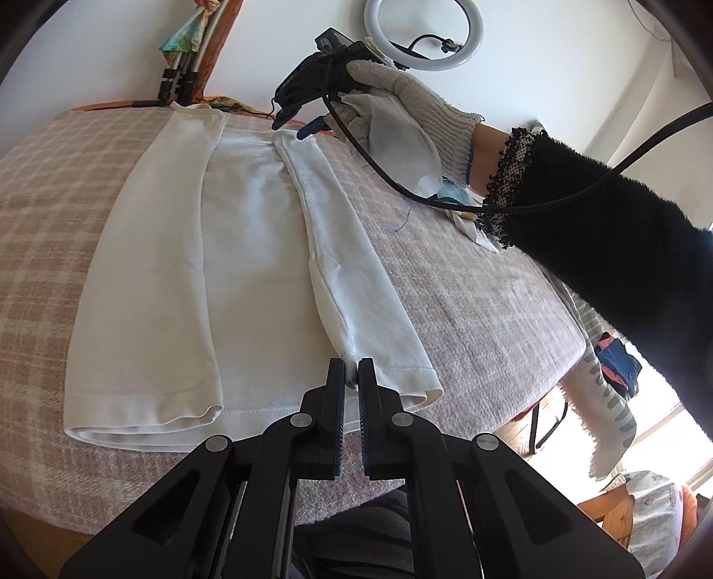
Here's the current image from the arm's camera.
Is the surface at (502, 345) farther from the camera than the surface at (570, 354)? No.
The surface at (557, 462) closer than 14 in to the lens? No.
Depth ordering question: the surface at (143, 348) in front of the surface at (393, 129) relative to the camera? Yes.
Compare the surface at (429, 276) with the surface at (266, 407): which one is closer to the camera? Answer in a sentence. The surface at (266, 407) is nearer.
